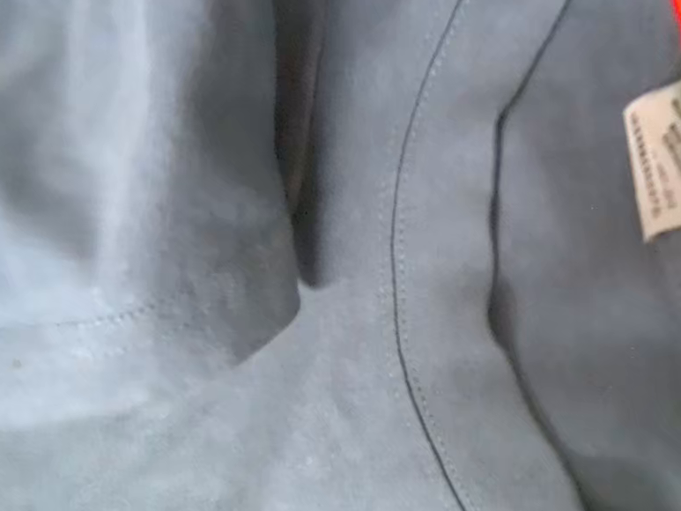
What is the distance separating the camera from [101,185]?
14.1 cm

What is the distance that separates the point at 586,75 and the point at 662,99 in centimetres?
1.8

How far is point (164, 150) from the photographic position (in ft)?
0.43

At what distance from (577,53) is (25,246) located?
0.12 meters

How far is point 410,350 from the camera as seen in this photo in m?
0.14

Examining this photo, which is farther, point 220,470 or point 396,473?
point 220,470

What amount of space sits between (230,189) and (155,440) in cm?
9.9

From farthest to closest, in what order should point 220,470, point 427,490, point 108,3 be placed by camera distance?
point 220,470 → point 108,3 → point 427,490

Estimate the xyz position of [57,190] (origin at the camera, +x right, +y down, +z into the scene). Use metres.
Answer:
(-0.059, -0.012, 0.144)

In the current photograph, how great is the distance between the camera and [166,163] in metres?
0.13

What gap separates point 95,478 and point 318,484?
0.321 ft

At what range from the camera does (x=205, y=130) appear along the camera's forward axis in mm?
136

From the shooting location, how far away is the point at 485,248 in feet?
0.44

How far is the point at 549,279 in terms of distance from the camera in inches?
4.92

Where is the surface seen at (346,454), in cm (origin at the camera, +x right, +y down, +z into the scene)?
(0.2, 4.9, 15.3)

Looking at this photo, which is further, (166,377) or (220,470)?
(220,470)

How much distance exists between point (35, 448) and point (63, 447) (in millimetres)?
18

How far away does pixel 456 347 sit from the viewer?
0.449ft

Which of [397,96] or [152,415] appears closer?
[397,96]

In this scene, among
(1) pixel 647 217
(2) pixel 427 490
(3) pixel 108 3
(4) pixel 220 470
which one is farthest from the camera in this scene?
(4) pixel 220 470

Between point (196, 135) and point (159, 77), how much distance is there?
13 mm

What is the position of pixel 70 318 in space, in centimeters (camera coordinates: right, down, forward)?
(-5.3, 1.3, 13.2)

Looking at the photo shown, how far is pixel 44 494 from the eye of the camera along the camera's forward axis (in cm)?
23.4
